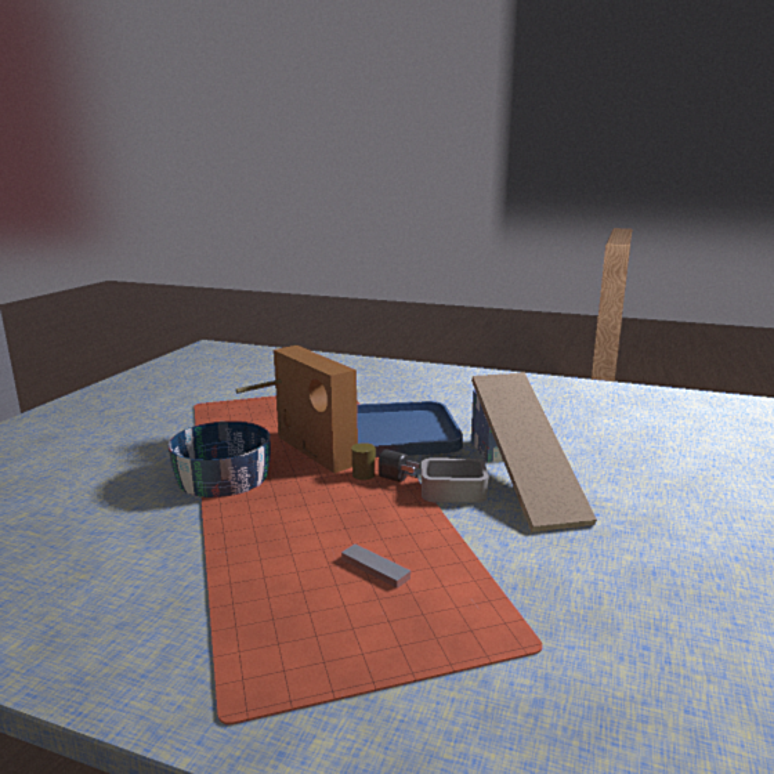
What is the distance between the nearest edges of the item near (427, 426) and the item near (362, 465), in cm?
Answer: about 4 centimetres
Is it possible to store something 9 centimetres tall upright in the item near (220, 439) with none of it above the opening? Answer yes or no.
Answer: no
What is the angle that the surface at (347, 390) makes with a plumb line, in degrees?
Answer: about 0°
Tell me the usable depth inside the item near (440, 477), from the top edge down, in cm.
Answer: about 2 centimetres
